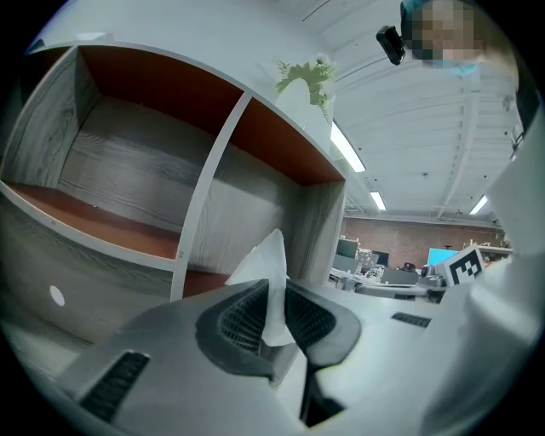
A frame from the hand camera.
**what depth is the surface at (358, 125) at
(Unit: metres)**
1.364 m

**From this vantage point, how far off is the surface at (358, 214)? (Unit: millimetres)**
4276 mm

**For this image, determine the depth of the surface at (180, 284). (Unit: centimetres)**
9.6 cm

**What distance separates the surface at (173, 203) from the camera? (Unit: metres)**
0.188 m

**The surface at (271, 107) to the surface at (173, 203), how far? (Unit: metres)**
0.212 m

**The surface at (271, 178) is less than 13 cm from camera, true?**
No

